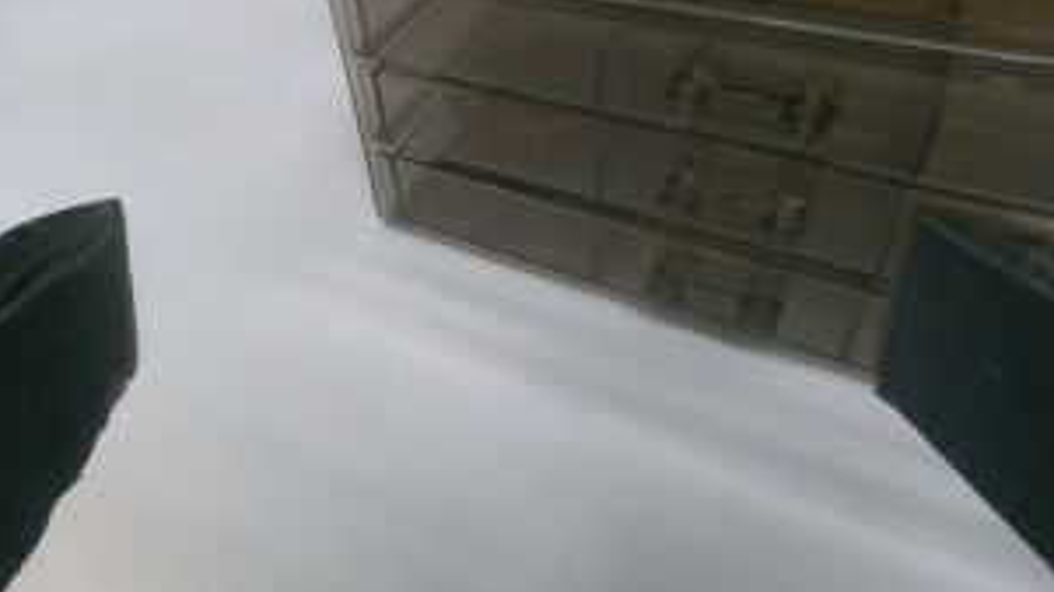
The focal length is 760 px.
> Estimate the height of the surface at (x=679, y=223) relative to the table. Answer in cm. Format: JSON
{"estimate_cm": 4.1}
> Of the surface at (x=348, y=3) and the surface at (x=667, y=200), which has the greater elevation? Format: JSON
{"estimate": "surface at (x=348, y=3)"}
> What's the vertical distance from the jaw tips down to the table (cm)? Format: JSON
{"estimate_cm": 11.2}
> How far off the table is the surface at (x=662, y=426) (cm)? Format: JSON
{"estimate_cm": 0.0}
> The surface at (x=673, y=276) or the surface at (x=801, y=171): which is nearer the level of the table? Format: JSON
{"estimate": "surface at (x=673, y=276)"}
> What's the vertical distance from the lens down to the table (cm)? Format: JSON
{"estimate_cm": 19.3}
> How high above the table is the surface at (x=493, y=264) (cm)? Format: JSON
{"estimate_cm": 0.0}
